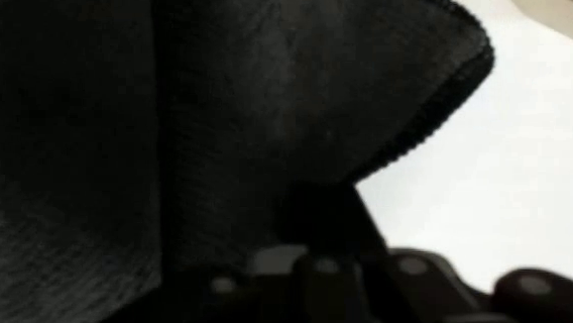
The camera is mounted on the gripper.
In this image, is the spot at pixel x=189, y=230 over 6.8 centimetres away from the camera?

yep

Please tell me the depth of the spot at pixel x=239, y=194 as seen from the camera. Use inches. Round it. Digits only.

6

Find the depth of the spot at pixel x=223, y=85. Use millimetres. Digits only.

159

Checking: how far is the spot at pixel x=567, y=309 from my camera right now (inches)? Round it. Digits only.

5

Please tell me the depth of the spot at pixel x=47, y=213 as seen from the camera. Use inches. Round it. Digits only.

5

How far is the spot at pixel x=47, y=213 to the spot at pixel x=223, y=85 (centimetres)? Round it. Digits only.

5

